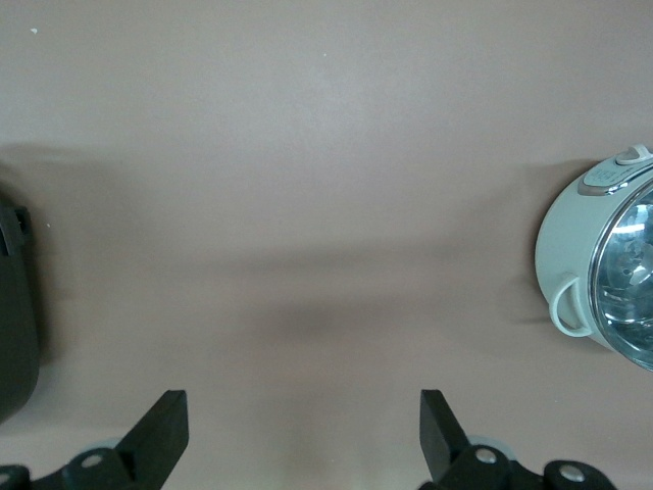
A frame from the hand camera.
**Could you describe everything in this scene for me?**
A pale mint-green pot-shaped appliance with a clear lid and a side handle sits at the right edge, partly cut off. A dark object is partly visible at the left edge, and two black gripper fingers reach in from the bottom. The plain, light surface between them is empty apart from soft shadows and reflections.

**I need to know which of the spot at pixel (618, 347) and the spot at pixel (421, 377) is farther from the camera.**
the spot at pixel (421, 377)

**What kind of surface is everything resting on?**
A plain, smooth greyish-beige surface

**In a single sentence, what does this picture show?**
A robot gripper's black fingers hover over a mostly bare light surface, with a mint-green cooker at the right edge and a dark object at the left.

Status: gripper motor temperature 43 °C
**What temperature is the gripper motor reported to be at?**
43 °C

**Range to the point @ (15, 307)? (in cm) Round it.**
around 49 centimeters

